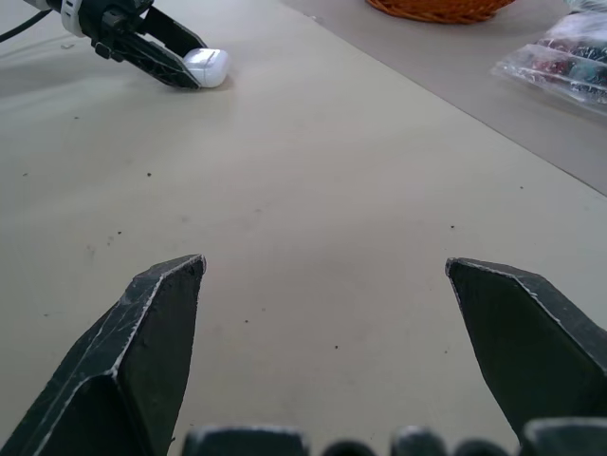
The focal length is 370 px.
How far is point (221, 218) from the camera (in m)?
0.233
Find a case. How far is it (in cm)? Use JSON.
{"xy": [206, 66], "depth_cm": 33.5}
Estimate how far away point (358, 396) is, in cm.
15.8
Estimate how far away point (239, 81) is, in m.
0.353
